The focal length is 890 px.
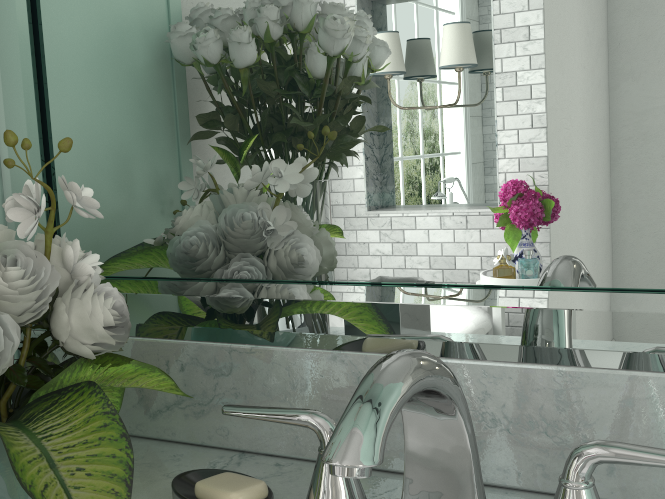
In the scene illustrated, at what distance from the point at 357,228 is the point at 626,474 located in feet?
1.21

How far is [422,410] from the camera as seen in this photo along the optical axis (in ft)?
2.41

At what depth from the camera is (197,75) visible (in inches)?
41.4

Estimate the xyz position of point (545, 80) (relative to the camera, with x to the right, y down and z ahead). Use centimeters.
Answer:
(21, -16, 87)

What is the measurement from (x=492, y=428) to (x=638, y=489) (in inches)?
5.8

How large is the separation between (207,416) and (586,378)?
464 mm

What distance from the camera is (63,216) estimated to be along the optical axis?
118cm

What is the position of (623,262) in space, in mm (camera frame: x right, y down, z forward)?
(276, 12, 856)

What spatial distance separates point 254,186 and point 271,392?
0.24 m

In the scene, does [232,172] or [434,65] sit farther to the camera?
[232,172]

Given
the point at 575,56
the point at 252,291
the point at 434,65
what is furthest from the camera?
the point at 252,291

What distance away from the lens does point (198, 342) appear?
1085mm

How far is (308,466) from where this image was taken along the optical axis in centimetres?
102

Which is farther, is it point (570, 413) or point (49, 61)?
point (49, 61)

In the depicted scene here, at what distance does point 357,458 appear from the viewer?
0.58 metres

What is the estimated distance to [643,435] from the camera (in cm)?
85

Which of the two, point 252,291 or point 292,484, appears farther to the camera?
point 252,291

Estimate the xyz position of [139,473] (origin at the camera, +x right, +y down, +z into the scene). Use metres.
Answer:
(-0.22, 0.26, 1.02)

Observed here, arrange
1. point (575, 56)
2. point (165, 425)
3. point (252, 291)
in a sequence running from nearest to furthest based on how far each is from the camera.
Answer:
point (575, 56) < point (252, 291) < point (165, 425)

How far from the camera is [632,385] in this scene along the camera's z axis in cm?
85

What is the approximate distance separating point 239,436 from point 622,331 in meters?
0.47

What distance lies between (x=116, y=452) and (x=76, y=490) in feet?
0.15

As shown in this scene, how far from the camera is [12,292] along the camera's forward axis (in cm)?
82
